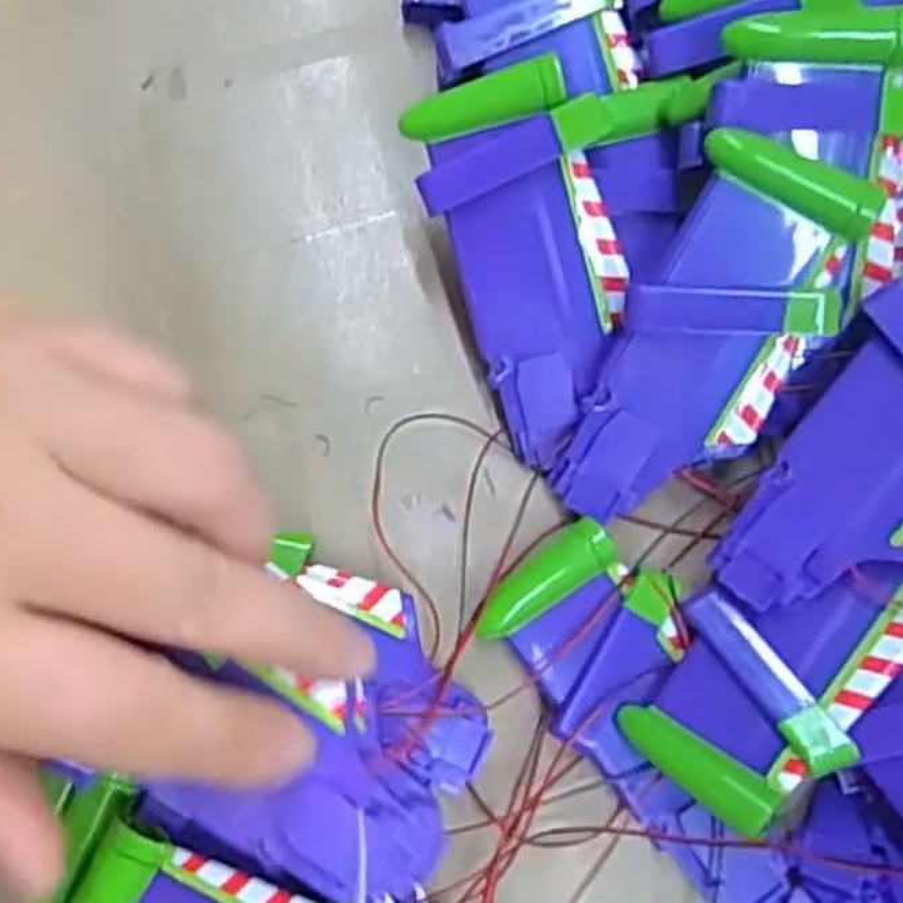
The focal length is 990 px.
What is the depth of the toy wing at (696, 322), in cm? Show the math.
Opposite edges: (789, 149), (603, 521)
Actual size: about 9.3 cm
Size in the image = sqrt((789 - 603)^2 + (521 - 149)^2) = 416 px
Distance from the camera = focal length * actual size / size in the image = 990 * 9.3 / 416 = 22.1 cm
